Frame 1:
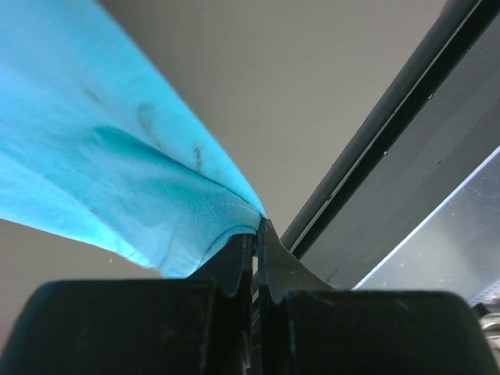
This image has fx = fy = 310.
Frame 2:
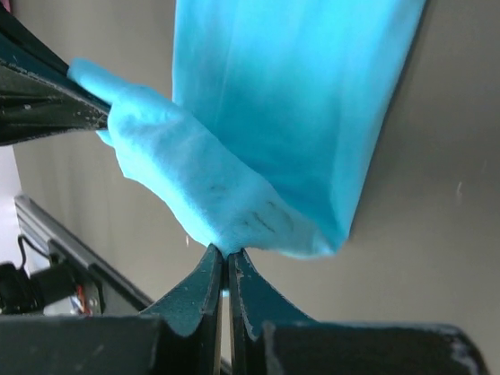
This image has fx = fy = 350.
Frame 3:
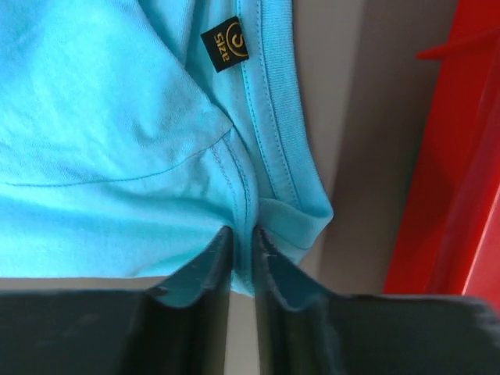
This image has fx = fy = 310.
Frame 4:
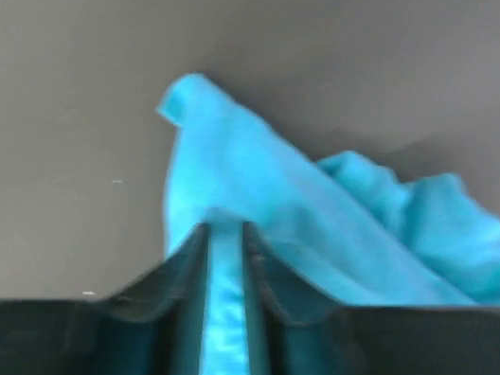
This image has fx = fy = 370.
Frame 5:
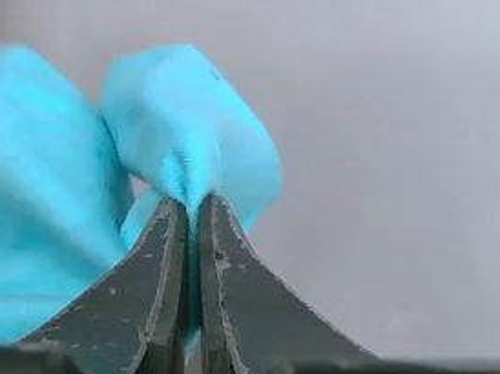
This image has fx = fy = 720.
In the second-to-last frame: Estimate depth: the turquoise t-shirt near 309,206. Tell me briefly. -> Looks like 14.7cm.
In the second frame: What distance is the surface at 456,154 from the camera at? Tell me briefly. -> Somewhere near 17.4cm.
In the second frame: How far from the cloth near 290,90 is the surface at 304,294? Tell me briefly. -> roughly 14.7cm
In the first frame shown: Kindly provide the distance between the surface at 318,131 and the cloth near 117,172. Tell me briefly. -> They're about 13.9cm apart.
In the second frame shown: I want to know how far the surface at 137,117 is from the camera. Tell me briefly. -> That's 19.2cm.
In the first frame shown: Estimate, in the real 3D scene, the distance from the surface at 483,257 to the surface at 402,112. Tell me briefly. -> ~35.5cm
